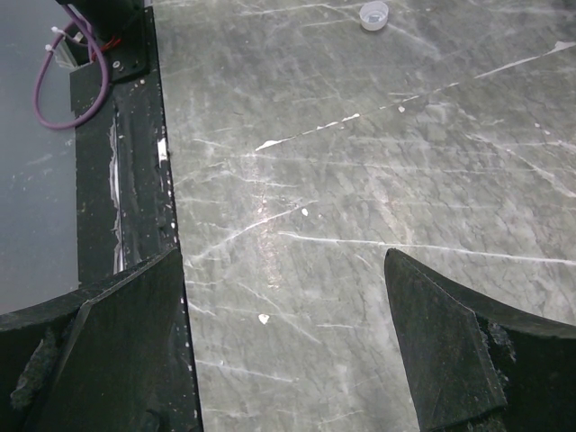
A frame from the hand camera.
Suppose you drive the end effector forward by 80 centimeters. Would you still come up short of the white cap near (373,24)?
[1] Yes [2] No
2
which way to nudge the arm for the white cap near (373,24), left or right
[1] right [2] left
1
